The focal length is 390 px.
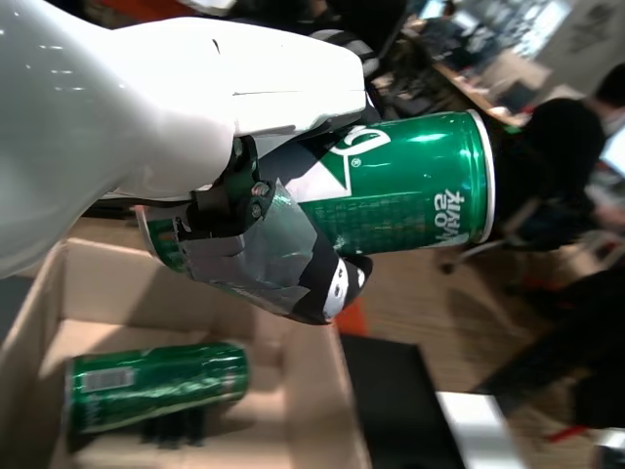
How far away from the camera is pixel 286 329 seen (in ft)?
1.338

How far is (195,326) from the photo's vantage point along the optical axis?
1.225ft

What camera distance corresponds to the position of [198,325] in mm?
374

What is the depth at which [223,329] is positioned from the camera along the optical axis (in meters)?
0.386

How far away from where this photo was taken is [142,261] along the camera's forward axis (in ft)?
1.055
